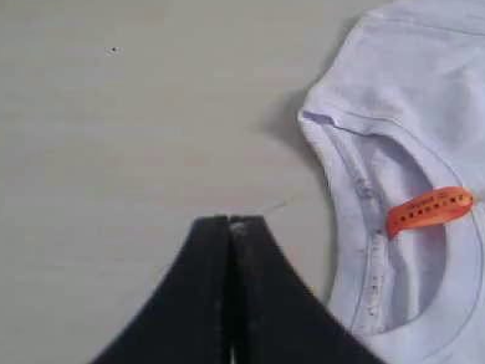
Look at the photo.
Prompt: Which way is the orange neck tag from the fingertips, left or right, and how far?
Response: My estimate is 121 mm to the right.

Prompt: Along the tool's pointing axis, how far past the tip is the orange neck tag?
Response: It's 194 mm.

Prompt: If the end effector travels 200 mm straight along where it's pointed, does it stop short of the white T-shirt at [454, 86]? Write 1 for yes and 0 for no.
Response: 1

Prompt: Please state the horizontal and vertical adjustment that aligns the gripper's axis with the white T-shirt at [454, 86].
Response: It's 167 mm to the right and 75 mm down in the gripper's frame.

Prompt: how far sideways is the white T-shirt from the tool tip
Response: Looks like 167 mm to the right.

